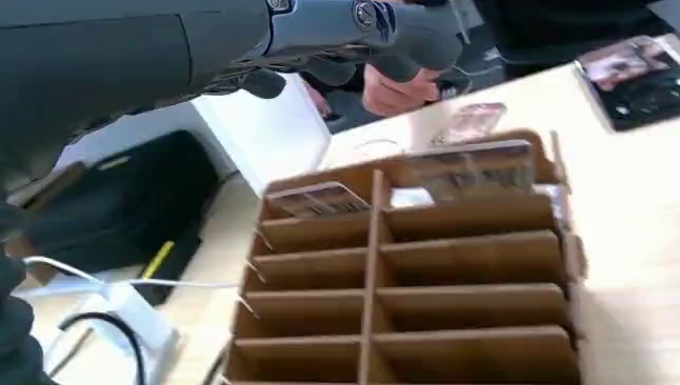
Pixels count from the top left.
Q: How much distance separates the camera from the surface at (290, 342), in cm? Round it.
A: 27 centimetres from the camera.
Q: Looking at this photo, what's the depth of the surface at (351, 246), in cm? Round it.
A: Somewhere near 30 centimetres.
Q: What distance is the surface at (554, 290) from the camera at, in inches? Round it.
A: Looks like 8 inches.
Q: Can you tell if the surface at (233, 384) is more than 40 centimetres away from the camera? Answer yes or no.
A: no
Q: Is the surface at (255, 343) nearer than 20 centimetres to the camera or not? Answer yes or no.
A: no
